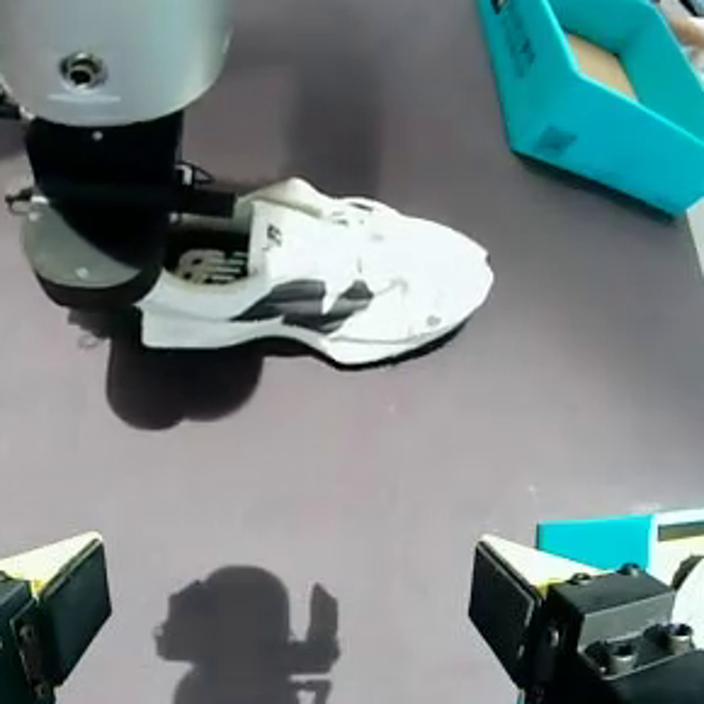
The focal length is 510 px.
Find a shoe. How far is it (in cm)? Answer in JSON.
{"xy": [362, 282], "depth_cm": 35.2}
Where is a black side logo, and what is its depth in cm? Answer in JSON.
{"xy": [292, 302], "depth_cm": 34.5}
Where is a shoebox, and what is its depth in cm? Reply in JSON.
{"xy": [605, 100], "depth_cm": 40.9}
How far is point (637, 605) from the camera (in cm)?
6.1
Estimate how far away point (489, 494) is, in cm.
40.3
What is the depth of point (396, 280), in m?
0.37
